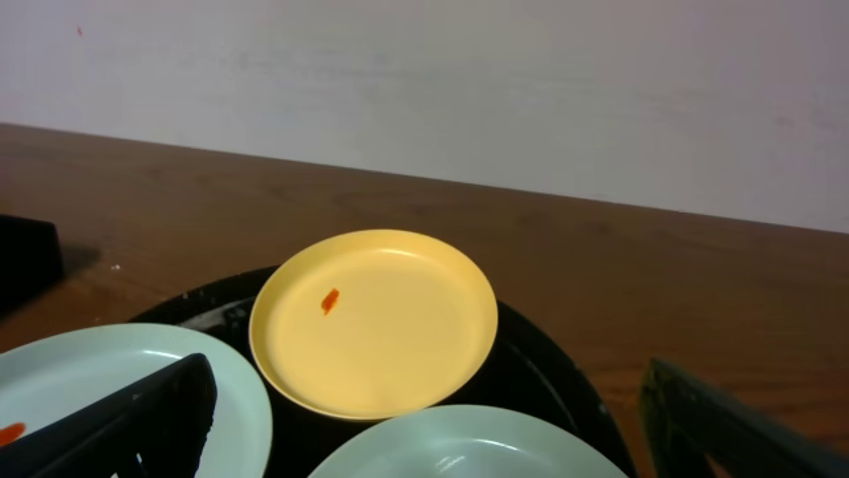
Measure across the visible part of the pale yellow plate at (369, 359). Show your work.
True span ≈ 18.1 cm
Opposite edges: (250, 324), (496, 324)
Span in pixels = 496 - 250 = 246 px
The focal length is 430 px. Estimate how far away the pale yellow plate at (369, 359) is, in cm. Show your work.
Depth = focal length × true span / span in pixels = 430 × 18.1 / 246 = 31.6 cm
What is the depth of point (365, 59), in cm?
56.5
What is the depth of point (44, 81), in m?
0.703
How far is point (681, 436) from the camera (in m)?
0.082
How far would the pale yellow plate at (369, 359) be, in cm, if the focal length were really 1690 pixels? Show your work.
Depth = focal length × true span / span in pixels = 1690 × 18.1 / 246 = 124.3 cm
